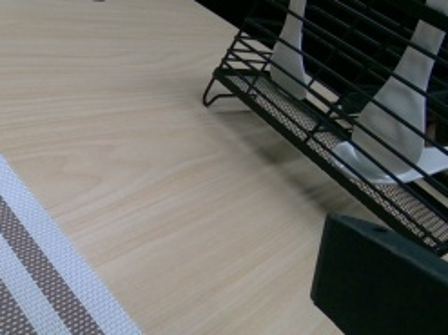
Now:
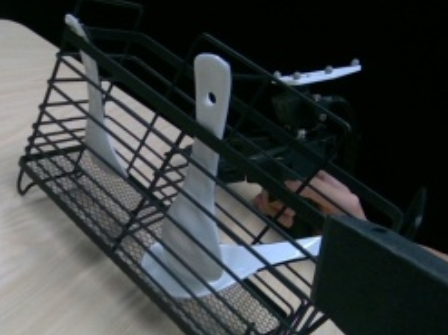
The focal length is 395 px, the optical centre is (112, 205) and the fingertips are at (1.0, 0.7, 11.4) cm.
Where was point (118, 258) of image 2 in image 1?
[309, 148]
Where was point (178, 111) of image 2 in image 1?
out of view
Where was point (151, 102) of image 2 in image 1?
out of view
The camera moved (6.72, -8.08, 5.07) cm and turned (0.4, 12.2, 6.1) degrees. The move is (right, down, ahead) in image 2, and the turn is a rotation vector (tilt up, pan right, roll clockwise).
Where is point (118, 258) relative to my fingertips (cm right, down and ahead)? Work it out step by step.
Match in image 1: (309, 148)
Lens distortion: small
Corrected for the turn = (309, 148) rotated by (-0.4, -12.2, -6.1) degrees = (206, 140)
Disparity in y = 140 - 258 = -118 px
Pixels from centre = 140 - 205 = -65 px
Depth = (focal length * move down - pixels from centre * move ahead) / disparity = (395 * (-8.08) - (-65) * 5.07) / (-118) = (-3191.6 - (-329.55)) / (-118) = -2862.05 / (-118) = 24.3 cm
Right of the camera = (x - centre x) * depth / focal length = (118 - 112) * 24.3 / 395 = 0.4 cm
Down from the camera = (y - centre y) * depth / focal length = (258 - 205) * 24.3 / 395 = 3.3 cm
From the fingertips = (right, down, depth) - fingertips = (0.4, 3.3, 24.3) - (1.0, 0.7, 11.4) = (-0.6, 2.6, 12.9) cm
Would closing now pinch that exact spot? no
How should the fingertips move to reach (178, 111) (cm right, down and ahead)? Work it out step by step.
Match in image 1: out of view, so can't triangulate
Depth ~ 18.9 cm
Right of the camera = (x - centre x) * depth / focal length = (178 - 112) * 18.9 / 395 = 3.2 cm
Down from the camera = (y - centre y) * depth / focal length = (111 - 205) * 18.9 / 395 = -4.5 cm
From the fingertips = (right, down, depth) - fingertips = (3.2, -4.5, 18.9) - (1.0, 0.7, 11.4) = (2.2, -5.2, 7.5) cm
Would closing now pinch that exact spot? no
